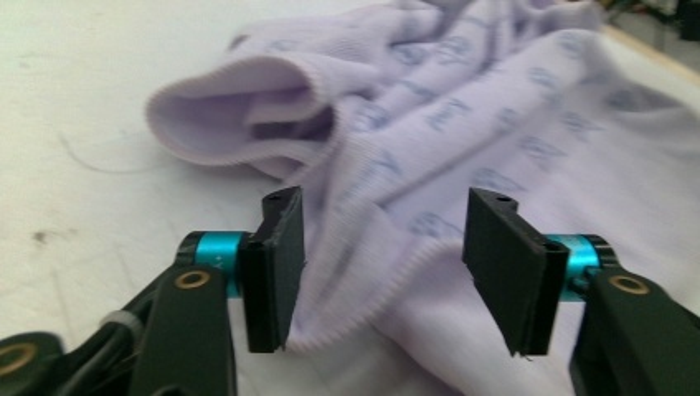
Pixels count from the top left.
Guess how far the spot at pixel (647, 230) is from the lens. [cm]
Somewhere near 19.7 cm.
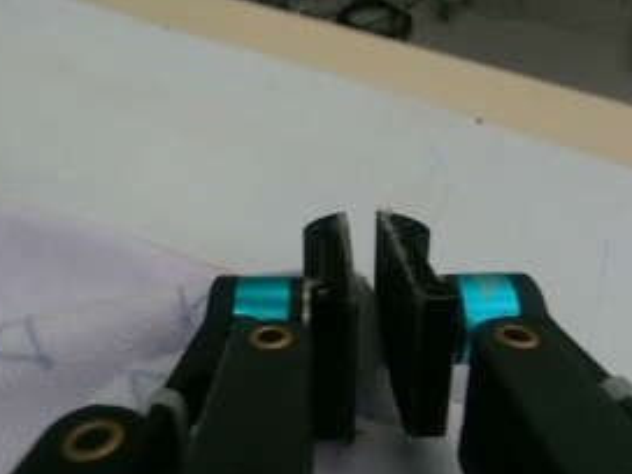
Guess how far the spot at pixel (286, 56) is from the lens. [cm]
Somewhere near 31.5 cm.
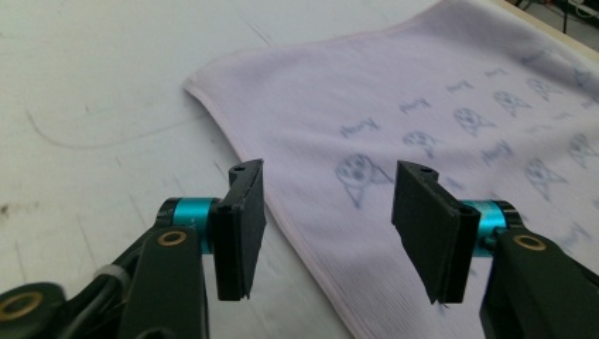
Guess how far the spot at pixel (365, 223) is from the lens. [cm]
Somewhere near 14.5 cm.
